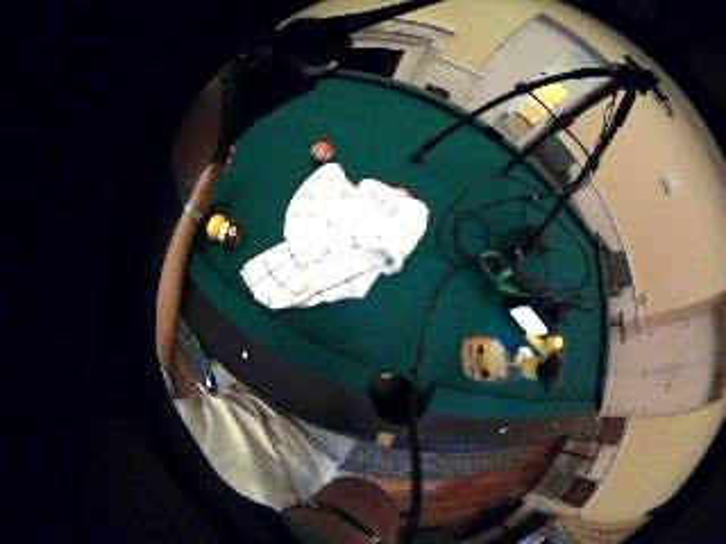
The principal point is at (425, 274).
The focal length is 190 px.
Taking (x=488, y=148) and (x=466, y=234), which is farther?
(x=488, y=148)

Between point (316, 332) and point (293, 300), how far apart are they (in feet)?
0.234

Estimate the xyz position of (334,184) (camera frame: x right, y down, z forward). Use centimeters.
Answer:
(-21.7, -21.3, 37.4)

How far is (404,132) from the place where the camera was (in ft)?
1.784

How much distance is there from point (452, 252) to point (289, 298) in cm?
36.4

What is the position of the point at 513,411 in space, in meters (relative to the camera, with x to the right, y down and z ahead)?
(0.213, 0.332, 0.333)

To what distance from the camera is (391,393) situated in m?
0.279

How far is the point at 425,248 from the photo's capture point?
0.419m

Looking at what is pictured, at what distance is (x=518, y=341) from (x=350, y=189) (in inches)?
22.45

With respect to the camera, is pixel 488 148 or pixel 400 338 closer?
pixel 400 338

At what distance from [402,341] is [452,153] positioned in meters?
0.639

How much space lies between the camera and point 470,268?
445 millimetres

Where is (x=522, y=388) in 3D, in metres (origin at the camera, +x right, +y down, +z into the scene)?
(0.265, 0.313, 0.397)

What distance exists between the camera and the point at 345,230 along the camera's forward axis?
11.82 inches

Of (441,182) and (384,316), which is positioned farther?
(441,182)

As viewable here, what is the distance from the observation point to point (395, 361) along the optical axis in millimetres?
327

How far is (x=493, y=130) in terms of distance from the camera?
0.731m

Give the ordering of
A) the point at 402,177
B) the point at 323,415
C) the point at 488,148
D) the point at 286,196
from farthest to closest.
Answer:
the point at 488,148 → the point at 402,177 → the point at 286,196 → the point at 323,415

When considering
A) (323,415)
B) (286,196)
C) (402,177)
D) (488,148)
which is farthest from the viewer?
(488,148)

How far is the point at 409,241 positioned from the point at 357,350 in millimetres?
225

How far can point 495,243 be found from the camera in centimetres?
50.3

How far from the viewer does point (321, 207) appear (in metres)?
0.351

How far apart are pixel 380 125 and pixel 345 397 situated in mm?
796
